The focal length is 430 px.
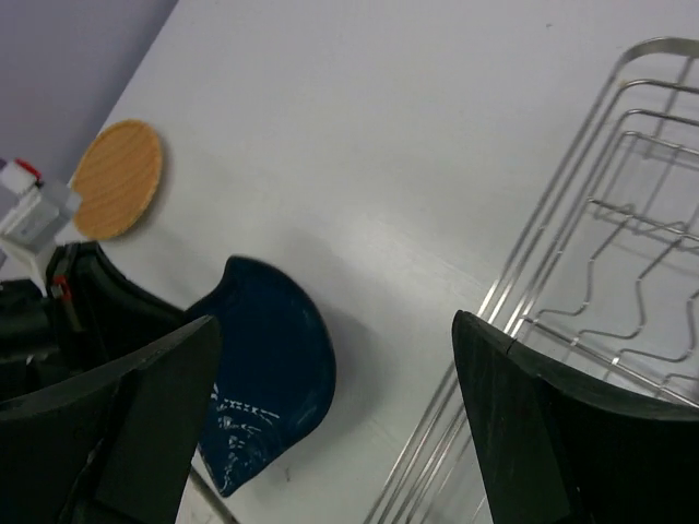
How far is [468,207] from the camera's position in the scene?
1.320 ft

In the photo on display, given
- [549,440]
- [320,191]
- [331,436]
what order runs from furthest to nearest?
[320,191], [331,436], [549,440]

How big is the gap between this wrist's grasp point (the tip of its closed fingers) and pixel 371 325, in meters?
0.269

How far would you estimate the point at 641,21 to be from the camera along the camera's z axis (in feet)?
1.237

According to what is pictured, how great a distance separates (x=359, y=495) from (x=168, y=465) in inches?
12.70

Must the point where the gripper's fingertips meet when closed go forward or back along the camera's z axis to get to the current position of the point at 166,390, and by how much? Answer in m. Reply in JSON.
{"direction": "back", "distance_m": 0.045}

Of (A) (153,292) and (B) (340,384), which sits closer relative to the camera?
(B) (340,384)

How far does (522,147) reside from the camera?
0.394 meters

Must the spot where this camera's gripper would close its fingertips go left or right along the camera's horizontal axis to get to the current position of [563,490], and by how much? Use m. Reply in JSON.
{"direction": "right", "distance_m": 0.041}

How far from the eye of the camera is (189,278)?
523 millimetres

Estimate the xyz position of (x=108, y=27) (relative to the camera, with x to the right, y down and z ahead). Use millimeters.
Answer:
(-360, -352, 632)

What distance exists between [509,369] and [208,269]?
18.30 inches

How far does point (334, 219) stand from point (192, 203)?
0.208m

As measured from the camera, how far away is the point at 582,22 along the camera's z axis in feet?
1.307

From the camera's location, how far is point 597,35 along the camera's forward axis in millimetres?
390

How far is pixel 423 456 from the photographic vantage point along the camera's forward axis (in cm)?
36.9

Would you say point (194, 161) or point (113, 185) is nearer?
point (194, 161)

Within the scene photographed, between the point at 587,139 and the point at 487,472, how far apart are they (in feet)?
1.157

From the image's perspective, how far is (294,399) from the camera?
1.178 feet

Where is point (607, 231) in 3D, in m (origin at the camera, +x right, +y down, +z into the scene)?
(0.210, -0.027, 0.350)

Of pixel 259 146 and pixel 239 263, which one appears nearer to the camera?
pixel 239 263

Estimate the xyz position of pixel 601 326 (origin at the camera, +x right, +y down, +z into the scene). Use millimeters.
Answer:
(196, 49, 336)

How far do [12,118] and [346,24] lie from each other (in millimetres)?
487

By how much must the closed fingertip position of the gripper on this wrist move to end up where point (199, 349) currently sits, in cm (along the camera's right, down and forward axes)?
(-4.0, 0.6, -2.3)

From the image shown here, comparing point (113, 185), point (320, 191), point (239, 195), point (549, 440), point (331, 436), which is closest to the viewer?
point (549, 440)

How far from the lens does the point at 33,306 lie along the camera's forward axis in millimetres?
313

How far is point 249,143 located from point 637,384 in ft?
1.535
